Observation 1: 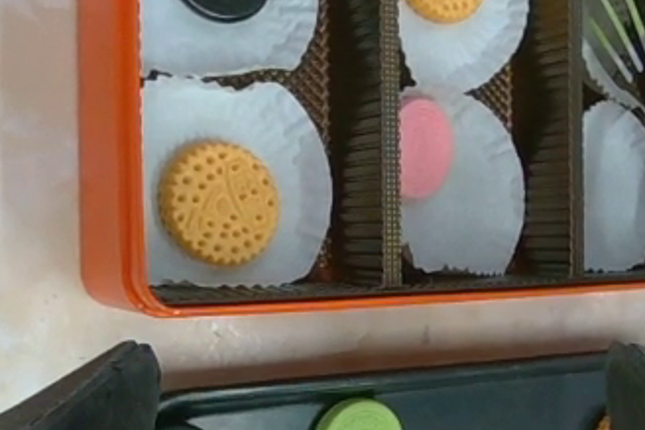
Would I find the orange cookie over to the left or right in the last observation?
left
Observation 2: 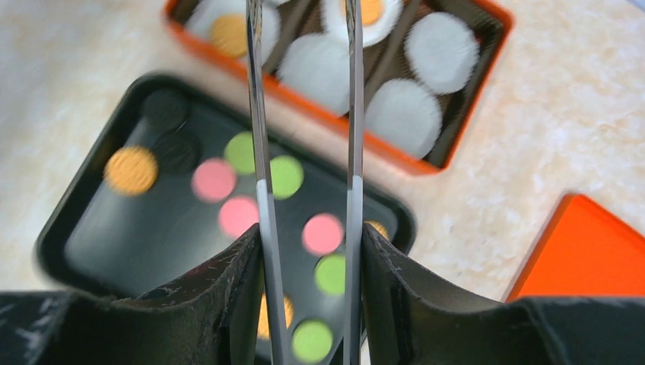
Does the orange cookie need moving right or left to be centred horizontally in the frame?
right
